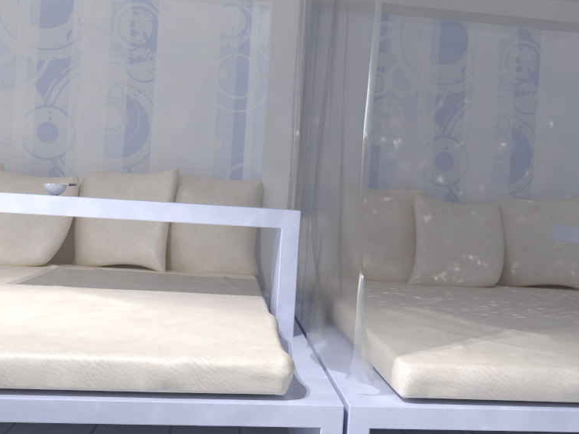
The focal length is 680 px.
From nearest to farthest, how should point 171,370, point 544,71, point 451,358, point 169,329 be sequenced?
point 171,370
point 451,358
point 169,329
point 544,71

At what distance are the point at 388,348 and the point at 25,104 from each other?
8.77 ft

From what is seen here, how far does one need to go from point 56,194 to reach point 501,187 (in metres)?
2.52

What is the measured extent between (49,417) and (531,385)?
1.15 metres

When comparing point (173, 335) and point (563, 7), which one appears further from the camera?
point (563, 7)

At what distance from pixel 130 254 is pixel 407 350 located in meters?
1.88

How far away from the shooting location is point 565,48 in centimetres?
397

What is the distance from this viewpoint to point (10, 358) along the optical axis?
158 centimetres

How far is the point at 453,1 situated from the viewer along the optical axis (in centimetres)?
370

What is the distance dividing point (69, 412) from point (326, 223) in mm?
948

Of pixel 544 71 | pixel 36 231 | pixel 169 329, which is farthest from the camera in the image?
pixel 544 71

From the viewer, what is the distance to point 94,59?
3.73 metres

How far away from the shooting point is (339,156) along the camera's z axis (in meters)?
2.05

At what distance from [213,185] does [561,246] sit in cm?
187

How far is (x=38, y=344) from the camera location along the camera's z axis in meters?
1.66

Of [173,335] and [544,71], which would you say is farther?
[544,71]

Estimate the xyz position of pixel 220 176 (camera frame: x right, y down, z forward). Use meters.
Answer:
(-0.38, -0.22, 3.80)

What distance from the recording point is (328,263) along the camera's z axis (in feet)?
6.86

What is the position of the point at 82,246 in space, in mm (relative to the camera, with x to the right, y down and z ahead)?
(-1020, 144, 3414)

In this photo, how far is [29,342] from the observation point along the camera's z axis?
1676 mm

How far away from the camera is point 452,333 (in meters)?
2.06

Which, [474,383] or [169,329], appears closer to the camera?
[474,383]

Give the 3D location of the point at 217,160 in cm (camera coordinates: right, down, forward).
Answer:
(-40, -31, 380)
